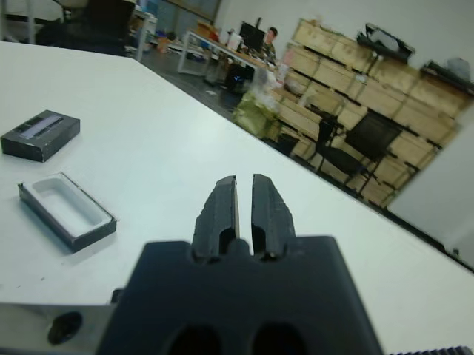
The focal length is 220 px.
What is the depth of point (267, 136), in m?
2.614
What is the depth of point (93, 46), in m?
1.838
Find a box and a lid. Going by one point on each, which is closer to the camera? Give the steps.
Box: at (67, 210), depth: about 25.7 cm
Lid: at (41, 134), depth: about 31.0 cm
Compare the depths: 25.7 < 31.0
Answer: box
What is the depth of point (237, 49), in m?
3.484
